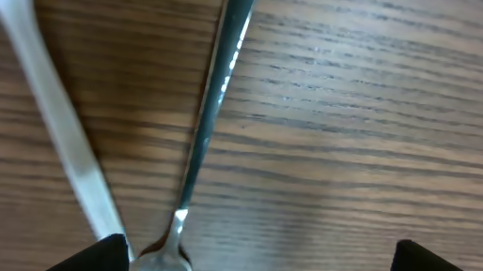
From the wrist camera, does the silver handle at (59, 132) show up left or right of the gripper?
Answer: left
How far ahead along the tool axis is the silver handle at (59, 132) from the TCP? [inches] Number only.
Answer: 1.3
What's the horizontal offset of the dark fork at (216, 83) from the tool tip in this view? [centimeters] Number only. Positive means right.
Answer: -1.6
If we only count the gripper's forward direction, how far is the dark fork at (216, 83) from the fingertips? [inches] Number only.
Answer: 1.6
